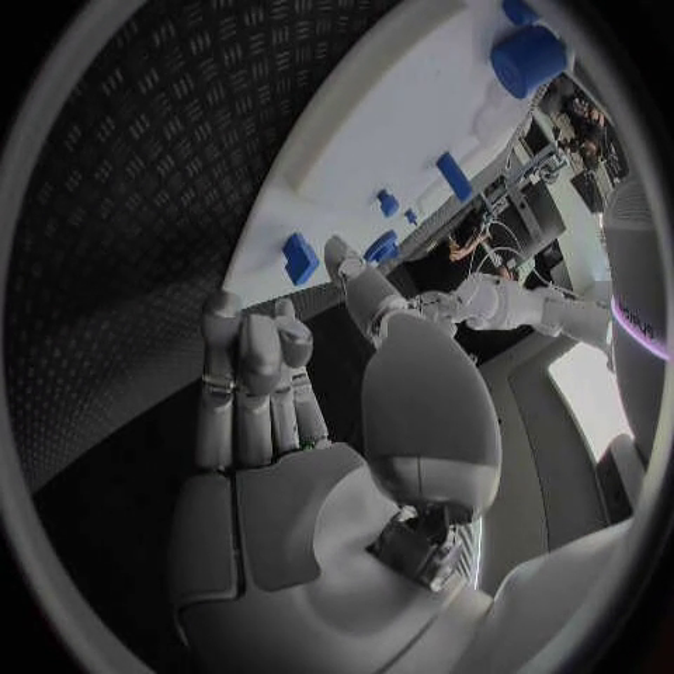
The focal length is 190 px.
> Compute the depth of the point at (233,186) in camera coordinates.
It's about 0.072 m away.
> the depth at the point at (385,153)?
It's 0.085 m away.
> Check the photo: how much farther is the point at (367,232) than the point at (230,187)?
About 0.143 m further away.
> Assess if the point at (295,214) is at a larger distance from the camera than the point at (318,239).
No
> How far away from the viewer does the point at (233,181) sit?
That's 0.070 m.
